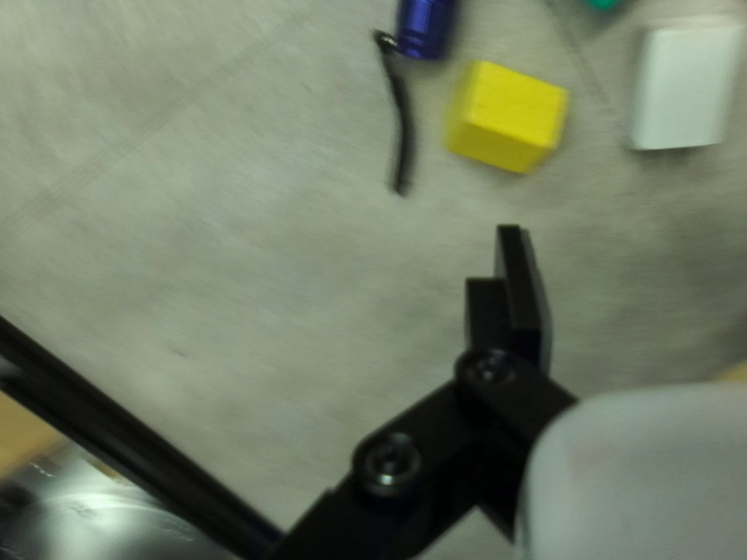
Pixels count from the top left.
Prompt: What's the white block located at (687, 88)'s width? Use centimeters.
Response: ~4.2 centimeters

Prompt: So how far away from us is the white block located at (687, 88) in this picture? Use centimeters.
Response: ~28.3 centimeters

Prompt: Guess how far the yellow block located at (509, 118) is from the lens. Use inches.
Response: ~10.6 inches

